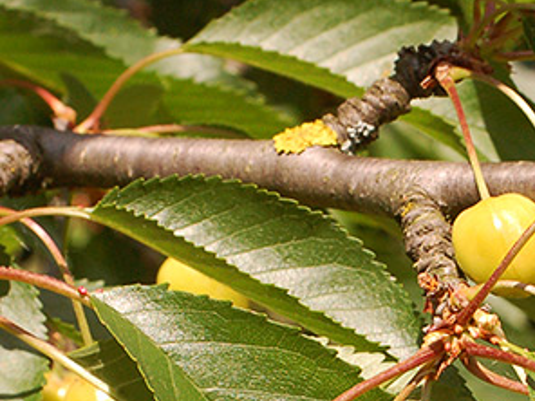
> What's the camera's distance to point (434, 188)?
29.4cm.
> How far does point (282, 264) lie from the point of view of this shot?
27.5cm.
> Estimate depth: point (234, 371).
24.5cm.
